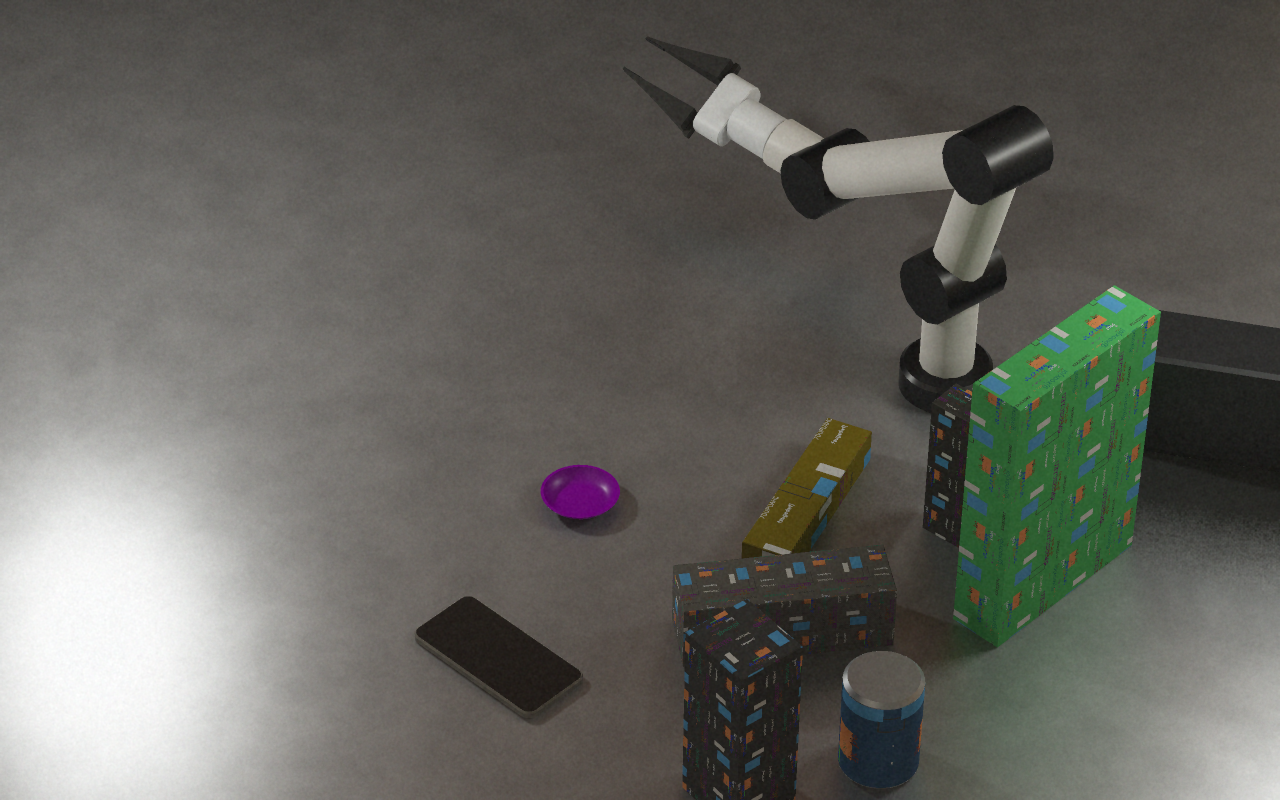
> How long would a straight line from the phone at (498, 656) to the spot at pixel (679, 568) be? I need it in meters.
0.19
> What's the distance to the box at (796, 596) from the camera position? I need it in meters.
3.47
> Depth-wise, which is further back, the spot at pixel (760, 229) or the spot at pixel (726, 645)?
spot at pixel (760, 229)
